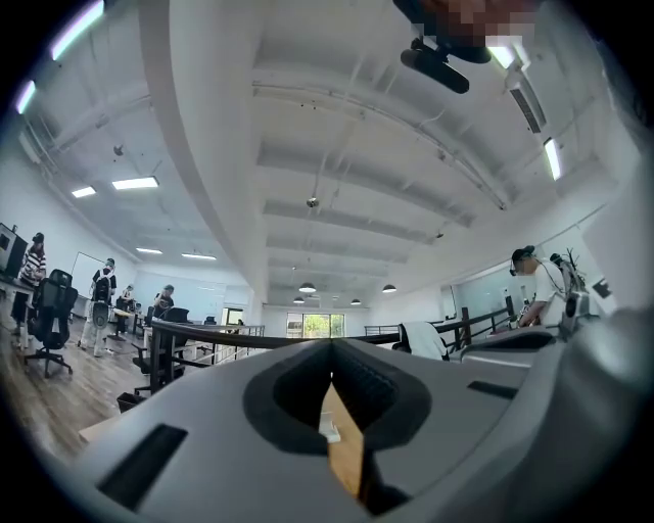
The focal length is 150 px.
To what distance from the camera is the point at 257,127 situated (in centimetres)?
179.0

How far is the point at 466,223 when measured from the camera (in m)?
3.632

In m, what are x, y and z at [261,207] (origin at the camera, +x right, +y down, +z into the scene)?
(-1.606, -1.311, 3.422)

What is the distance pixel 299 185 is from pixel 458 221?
4.325 m

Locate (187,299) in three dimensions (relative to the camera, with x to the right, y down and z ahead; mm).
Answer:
(-4500, 1210, 3856)

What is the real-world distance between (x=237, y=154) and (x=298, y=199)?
1.880m

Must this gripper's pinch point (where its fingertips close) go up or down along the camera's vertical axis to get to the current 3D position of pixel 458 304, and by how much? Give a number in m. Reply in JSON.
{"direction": "down", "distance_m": 1.626}

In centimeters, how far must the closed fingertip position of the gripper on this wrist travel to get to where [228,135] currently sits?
212.9

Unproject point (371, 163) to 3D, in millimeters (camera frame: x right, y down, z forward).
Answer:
(796, -1802, 2482)

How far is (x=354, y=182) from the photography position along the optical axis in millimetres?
2702

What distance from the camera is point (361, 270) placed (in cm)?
626.4

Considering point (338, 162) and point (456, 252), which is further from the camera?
point (456, 252)

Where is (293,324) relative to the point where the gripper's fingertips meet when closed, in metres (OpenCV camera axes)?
(-1.377, 2.451, 5.754)

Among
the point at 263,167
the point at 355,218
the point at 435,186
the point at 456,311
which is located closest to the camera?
the point at 263,167

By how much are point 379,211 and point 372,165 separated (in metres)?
1.413

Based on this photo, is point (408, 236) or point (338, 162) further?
point (408, 236)

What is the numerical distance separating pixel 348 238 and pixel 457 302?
5.012 metres

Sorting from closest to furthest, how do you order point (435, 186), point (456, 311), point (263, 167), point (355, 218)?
point (263, 167) < point (435, 186) < point (355, 218) < point (456, 311)

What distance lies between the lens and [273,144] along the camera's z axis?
7.064ft

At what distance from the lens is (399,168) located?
249.0cm

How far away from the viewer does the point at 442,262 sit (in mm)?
4518

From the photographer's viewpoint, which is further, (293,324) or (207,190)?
(293,324)

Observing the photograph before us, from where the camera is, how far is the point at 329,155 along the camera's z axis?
2.377 m

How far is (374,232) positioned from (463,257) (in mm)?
3056

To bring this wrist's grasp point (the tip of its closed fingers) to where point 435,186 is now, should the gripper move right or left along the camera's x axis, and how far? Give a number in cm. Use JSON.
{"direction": "right", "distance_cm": 234.7}

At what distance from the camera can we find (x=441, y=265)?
4.527 meters

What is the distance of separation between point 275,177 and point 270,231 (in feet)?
6.465
